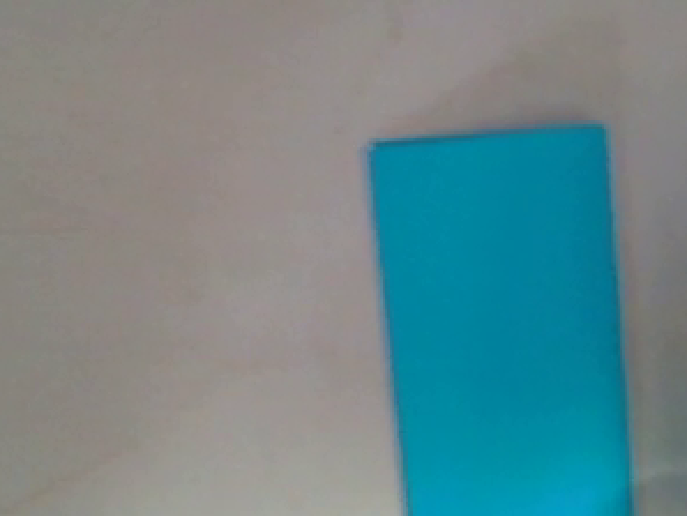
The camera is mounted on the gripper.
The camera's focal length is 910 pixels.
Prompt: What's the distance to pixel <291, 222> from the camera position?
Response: 19.8 centimeters.

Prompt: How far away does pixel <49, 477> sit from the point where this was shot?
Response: 16.2 centimeters.

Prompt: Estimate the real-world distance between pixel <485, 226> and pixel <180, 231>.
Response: 9.3 centimeters.

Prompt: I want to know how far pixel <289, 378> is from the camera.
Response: 19.8 centimeters.

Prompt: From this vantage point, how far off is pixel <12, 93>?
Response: 15.7 centimeters.

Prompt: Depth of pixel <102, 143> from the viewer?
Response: 16.9 centimeters.

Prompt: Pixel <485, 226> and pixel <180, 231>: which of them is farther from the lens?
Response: Pixel <485, 226>.

